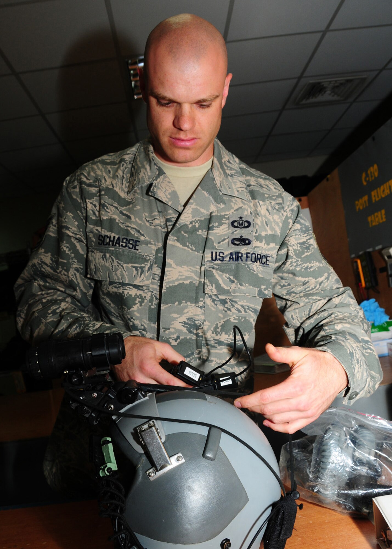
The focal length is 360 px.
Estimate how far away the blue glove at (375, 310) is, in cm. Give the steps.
Opposite edges: (365, 300), (381, 324)
True size ~ 16.1 cm
Size in pixels = sqrt((381 - 365)**2 + (324 - 300)**2) = 29 px
Distance from the camera = focal length * true size / size in pixels = 360 * 16.1 / 29 = 199.9 cm
